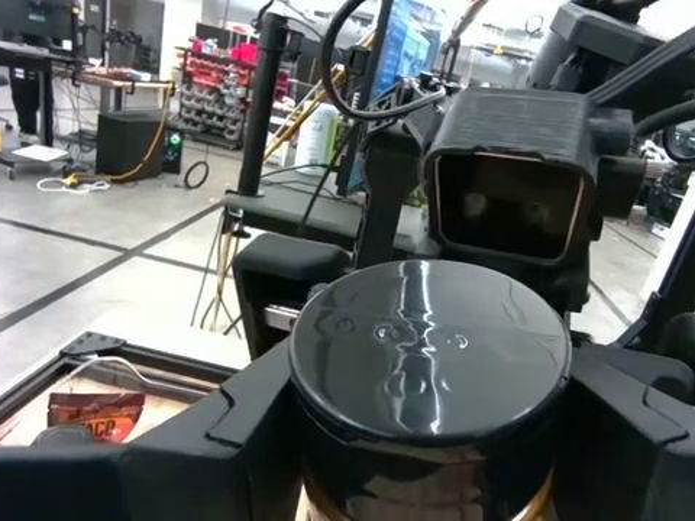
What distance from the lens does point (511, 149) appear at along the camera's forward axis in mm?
129

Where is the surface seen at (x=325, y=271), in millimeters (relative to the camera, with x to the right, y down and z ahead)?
(-8, 4, 167)

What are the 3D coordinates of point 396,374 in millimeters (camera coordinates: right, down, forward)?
(7, 17, 71)

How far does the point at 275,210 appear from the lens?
1081 mm

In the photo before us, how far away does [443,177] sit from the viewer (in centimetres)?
14.7

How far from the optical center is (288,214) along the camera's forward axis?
1071 millimetres

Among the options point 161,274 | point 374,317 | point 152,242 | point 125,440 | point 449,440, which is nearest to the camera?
point 449,440

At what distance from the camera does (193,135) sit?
551.2 cm

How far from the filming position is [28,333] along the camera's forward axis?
86.16 inches

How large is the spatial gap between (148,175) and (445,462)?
5.148 meters

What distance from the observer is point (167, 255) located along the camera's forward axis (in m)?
3.226

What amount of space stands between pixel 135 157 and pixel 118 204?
760 millimetres

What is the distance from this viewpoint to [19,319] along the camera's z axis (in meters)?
2.283

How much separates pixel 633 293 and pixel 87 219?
469.5 centimetres

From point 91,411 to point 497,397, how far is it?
1.561 ft

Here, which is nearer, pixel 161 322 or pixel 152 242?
pixel 161 322

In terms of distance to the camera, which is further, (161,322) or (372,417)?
(161,322)

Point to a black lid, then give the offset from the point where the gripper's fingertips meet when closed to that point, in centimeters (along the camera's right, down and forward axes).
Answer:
(407, 340), offset (-0.7, -0.7, -3.2)
